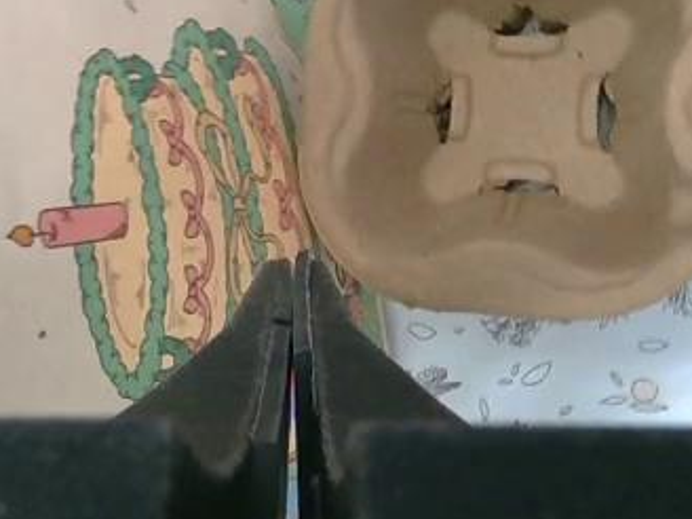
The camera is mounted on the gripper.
Report the depth value at the surface at 123,218. A rough figure will do. Answer in a sentence.
Answer: I'd estimate 14 cm.
What's the z-distance of the surface at 680,393 from the camera? A rough figure will do. Tell me briefly.
Answer: Roughly 26 cm.
Say the depth of the surface at 420,100. A rough figure will do. Answer in a sentence.
Answer: It's 24 cm away.
distance camera the surface at 671,32
A rough figure will do. Tell me briefly.
Answer: Roughly 20 cm.
What's the depth to the surface at 3,203? A rough figure will do. Tell me briefly.
Answer: Roughly 12 cm from the viewpoint.
From this vantage point, how far off is the surface at 39,108? A rough figure will do. Answer in a sentence.
Answer: I'd estimate 13 cm.
